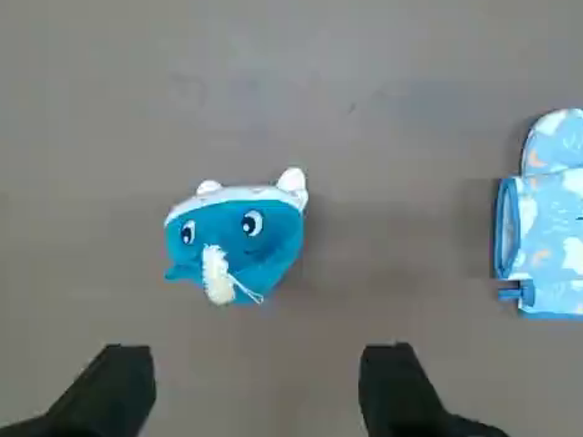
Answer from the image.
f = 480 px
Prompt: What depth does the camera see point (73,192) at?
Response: I'd estimate 621 millimetres.

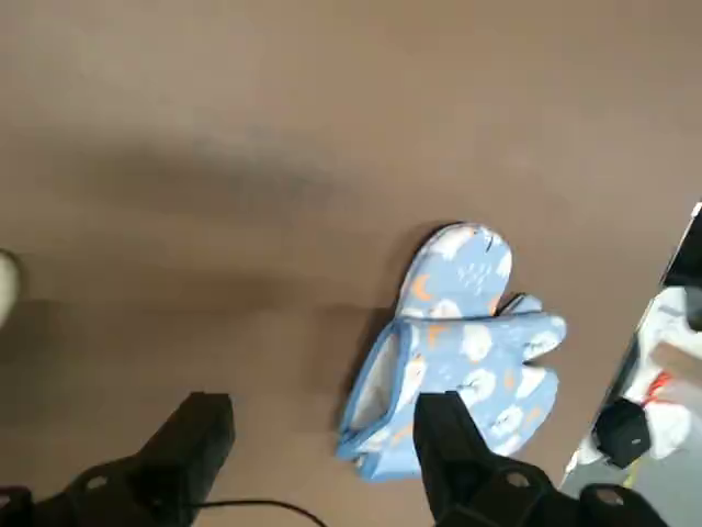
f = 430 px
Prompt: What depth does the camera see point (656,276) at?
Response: I'd estimate 510 millimetres.

